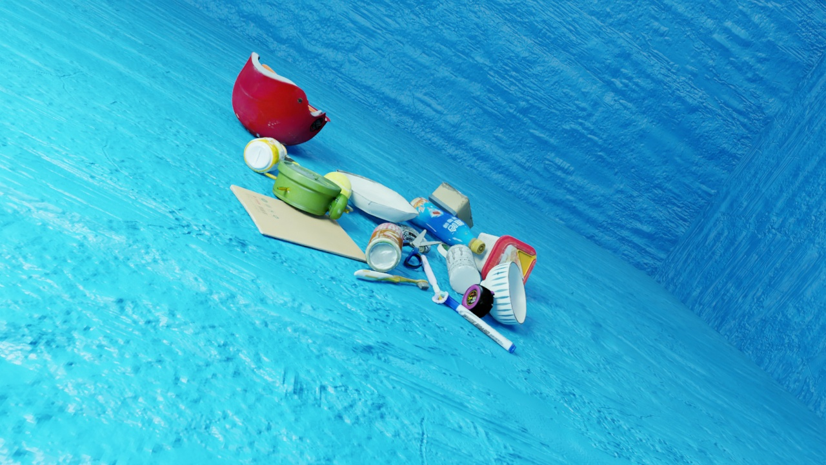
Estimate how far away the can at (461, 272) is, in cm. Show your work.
Edge pixels: (450, 246), (467, 289)
True size parallel to the image plane: about 9.1 cm
Size in the image = sqrt((467 - 450)^2 + (289 - 246)^2) = 46 px
Focal length: about 590 px
Distance = focal length * true size / size in the image = 590 * 9.1 / 46 = 116.7 cm
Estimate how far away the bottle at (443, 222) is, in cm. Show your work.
Edge pixels: (410, 204), (485, 249)
True size parallel to the image plane: about 19.6 cm
Size in the image = sqrt((485 - 410)^2 + (249 - 204)^2) = 87 px
Distance = focal length * true size / size in the image = 590 * 19.6 / 87 = 132.9 cm
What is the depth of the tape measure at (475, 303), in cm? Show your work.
Edge pixels: (465, 291), (491, 308)
True size parallel to the image plane: about 5.5 cm
Size in the image = sqrt((491 - 465)^2 + (308 - 291)^2) = 31 px
Distance = focal length * true size / size in the image = 590 * 5.5 / 31 = 104.7 cm
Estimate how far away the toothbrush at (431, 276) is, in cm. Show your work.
Edge pixels: (420, 256), (446, 300)
True size parallel to the image plane: about 9.3 cm
Size in the image = sqrt((446 - 420)^2 + (300 - 256)^2) = 51 px
Distance = focal length * true size / size in the image = 590 * 9.3 / 51 = 107.6 cm
